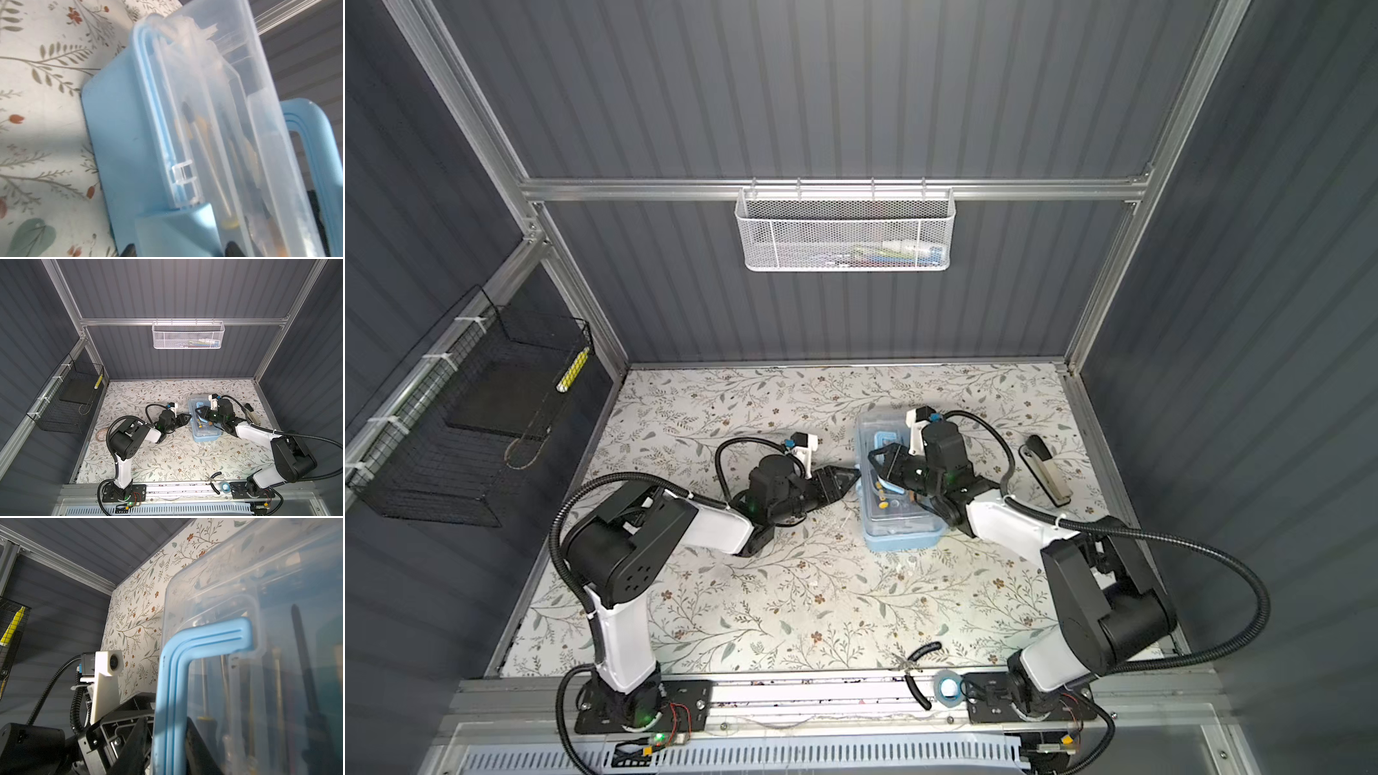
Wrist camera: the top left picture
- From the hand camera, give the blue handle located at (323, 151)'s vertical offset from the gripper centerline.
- Nudge it 40 mm up.
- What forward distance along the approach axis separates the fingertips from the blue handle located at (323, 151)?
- Around 25 mm forward.
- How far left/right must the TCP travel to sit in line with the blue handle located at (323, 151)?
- That's 75 mm right.
